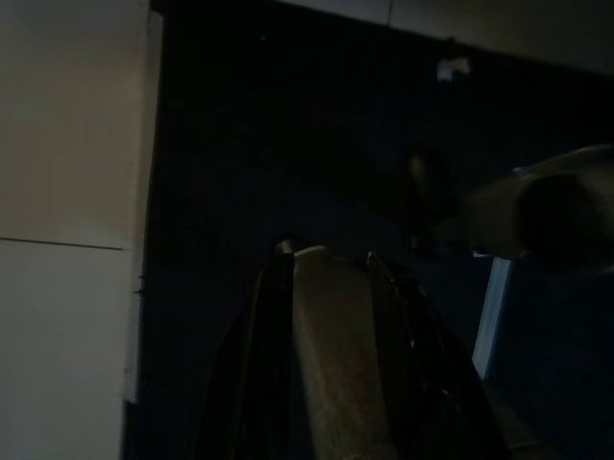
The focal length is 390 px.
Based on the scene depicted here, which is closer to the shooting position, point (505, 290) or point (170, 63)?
point (170, 63)

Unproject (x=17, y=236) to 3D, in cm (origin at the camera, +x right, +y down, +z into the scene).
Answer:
(-42.2, 1.2, 55.6)

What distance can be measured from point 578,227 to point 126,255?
56.7 cm

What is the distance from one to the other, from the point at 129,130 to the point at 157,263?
19.9 cm

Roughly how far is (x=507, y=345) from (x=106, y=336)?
69.8 centimetres

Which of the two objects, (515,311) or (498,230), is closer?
(498,230)

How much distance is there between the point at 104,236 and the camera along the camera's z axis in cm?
57.8

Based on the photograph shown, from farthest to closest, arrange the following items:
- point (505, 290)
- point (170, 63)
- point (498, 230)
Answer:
1. point (505, 290)
2. point (170, 63)
3. point (498, 230)

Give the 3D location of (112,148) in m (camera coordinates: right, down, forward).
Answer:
(-0.288, -0.116, 0.562)

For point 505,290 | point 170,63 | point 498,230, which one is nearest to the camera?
point 498,230

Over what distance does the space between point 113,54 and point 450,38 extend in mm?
511

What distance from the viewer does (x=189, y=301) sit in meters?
0.613

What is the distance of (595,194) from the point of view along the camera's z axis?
296 millimetres

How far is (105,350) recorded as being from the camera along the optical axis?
0.601m

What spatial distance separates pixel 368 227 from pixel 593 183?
0.360m

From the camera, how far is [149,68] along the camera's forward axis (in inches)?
21.77

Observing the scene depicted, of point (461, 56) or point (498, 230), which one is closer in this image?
point (498, 230)

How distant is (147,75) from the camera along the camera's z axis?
0.554 meters

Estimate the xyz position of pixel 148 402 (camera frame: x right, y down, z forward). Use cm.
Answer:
(-26.4, 28.3, 62.6)

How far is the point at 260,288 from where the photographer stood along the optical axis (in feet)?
0.282

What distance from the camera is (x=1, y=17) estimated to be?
0.511m

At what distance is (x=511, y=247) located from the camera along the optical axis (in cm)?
36.9

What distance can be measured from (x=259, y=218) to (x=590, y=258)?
1.412 feet
